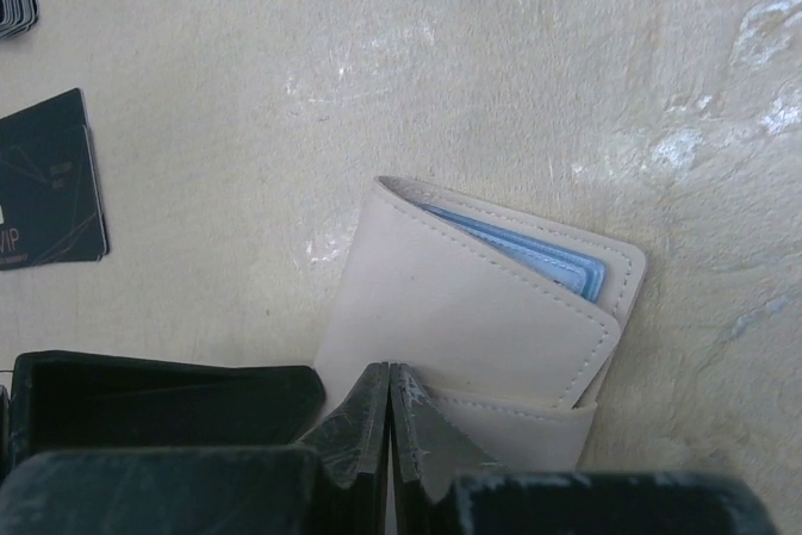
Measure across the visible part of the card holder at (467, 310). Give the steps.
True size ~ 8.0 cm
Edges: (338, 285), (608, 366)
Size in the image = sqrt((608 - 338)**2 + (366 - 285)**2) = 282 px
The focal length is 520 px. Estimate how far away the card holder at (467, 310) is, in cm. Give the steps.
Distance = focal length * true size / size in the image = 520 * 8.0 / 282 = 14.8 cm
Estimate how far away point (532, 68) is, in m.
0.14
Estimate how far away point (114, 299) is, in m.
0.21
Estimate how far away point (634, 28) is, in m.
0.12
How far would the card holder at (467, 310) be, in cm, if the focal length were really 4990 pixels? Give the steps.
Distance = focal length * true size / size in the image = 4990 * 8.0 / 282 = 141.6 cm
